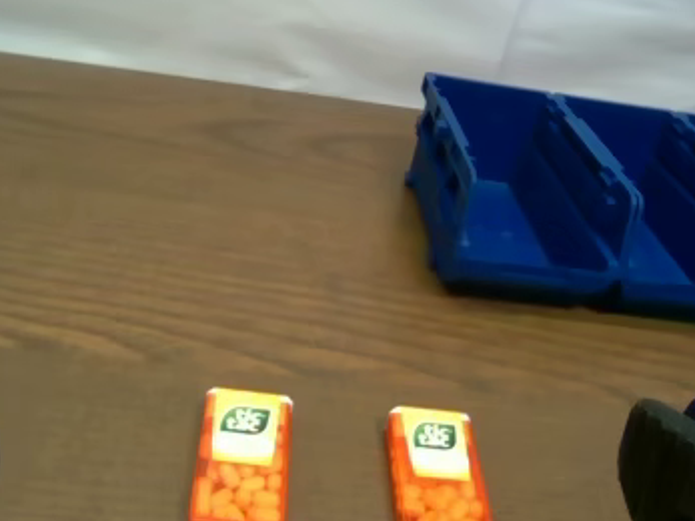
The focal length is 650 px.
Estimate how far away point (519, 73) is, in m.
0.609
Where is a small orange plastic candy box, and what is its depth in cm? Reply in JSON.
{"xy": [243, 453], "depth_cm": 26.8}
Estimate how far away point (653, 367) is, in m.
0.368
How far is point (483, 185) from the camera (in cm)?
51.0
